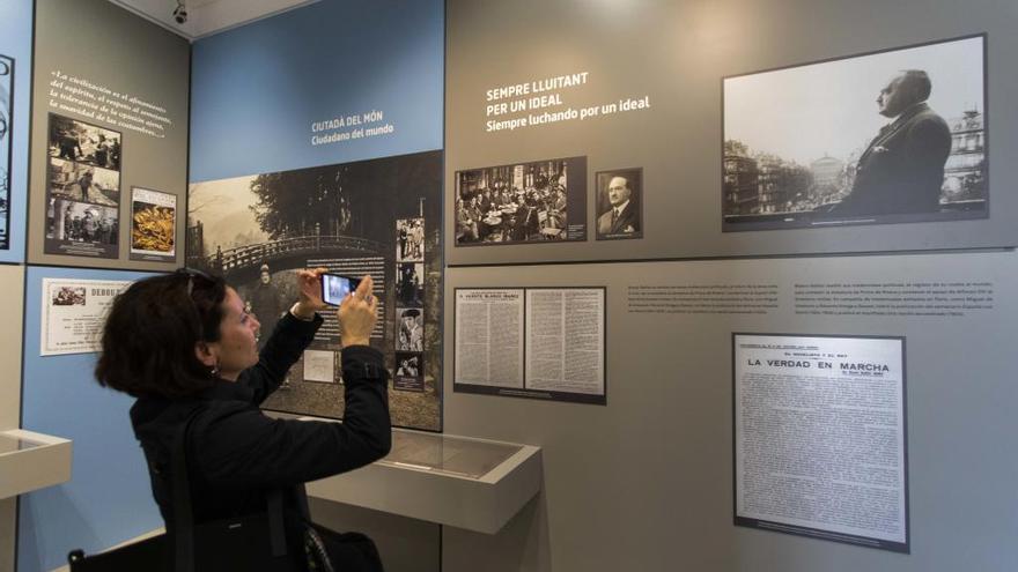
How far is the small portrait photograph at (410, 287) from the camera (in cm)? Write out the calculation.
Opposite edges: (410, 261), (410, 307)
Real size ≈ 22.9 cm
Size in pixels = 307 − 261 = 46 px
Focal length ≈ 470 px
Depth = focal length × real size ÷ size in pixels = 470 × 22.9 ÷ 46 = 234.0 cm
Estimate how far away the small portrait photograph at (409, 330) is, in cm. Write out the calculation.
Opposite edges: (411, 308), (410, 351)
Real size ≈ 21.8 cm
Size in pixels = √((411 − 410)² + (351 − 308)²) = 43 px
Depth = focal length × real size ÷ size in pixels = 470 × 21.8 ÷ 43 = 238.3 cm
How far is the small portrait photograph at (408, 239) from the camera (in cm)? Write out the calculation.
Opposite edges: (410, 218), (410, 261)
Real size ≈ 22.0 cm
Size in pixels = 261 − 218 = 43 px
Depth = focal length × real size ÷ size in pixels = 470 × 22.0 ÷ 43 = 240.5 cm
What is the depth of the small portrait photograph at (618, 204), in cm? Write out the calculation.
Opposite edges: (618, 169), (618, 239)
Real size ≈ 29.3 cm
Size in pixels = 239 − 169 = 70 px
Depth = focal length × real size ÷ size in pixels = 470 × 29.3 ÷ 70 = 196.7 cm
